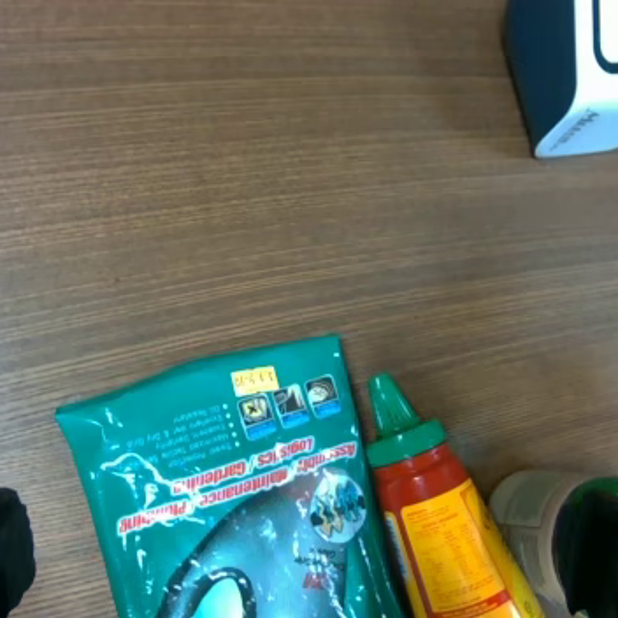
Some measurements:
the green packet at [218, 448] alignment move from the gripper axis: Left: 3.9 cm, down: 9.8 cm
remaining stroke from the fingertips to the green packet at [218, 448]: 13.8 cm
